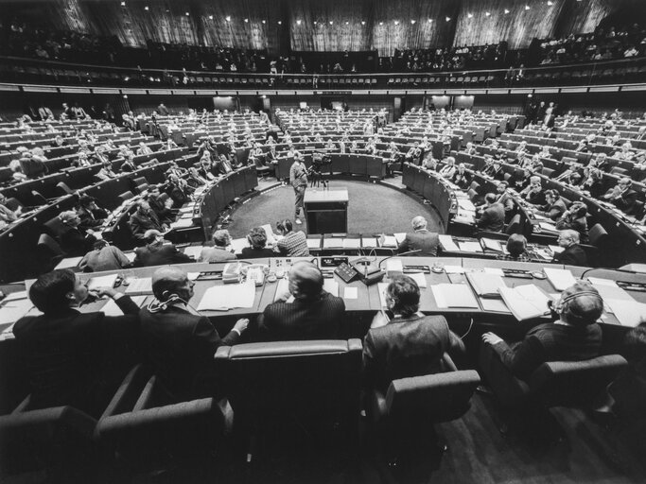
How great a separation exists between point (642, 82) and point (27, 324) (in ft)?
69.5

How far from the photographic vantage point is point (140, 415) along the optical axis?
145 centimetres

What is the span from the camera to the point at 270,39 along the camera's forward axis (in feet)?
77.1

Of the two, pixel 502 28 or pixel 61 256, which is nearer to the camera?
pixel 61 256

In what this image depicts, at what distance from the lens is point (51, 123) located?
44.3ft

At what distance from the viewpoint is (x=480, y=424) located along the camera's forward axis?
8.44ft

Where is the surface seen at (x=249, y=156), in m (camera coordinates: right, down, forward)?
(-2.92, -3.39, 11.98)

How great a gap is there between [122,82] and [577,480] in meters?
22.7

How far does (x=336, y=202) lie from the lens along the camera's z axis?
6.50m

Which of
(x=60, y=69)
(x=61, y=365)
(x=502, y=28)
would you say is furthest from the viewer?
(x=502, y=28)

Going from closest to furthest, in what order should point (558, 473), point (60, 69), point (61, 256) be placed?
point (558, 473) → point (61, 256) → point (60, 69)

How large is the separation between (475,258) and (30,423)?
3779mm

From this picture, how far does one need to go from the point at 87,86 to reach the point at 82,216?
577 inches

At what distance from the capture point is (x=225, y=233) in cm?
381

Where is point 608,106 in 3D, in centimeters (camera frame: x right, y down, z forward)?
(1467, -697, 1550)

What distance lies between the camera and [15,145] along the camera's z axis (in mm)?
9879

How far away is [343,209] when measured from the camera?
258 inches

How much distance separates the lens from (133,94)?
58.8ft

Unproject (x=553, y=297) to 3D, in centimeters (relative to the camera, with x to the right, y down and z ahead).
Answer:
(206, 49, 269)

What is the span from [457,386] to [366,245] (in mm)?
2402

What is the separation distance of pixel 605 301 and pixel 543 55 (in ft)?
77.2

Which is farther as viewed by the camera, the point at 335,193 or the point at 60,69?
the point at 60,69

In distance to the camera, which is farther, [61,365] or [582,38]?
[582,38]
